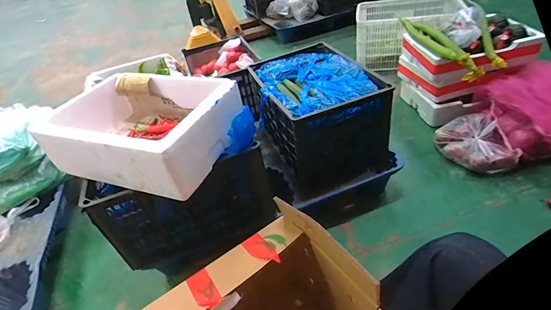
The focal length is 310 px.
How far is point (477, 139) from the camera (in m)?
1.157
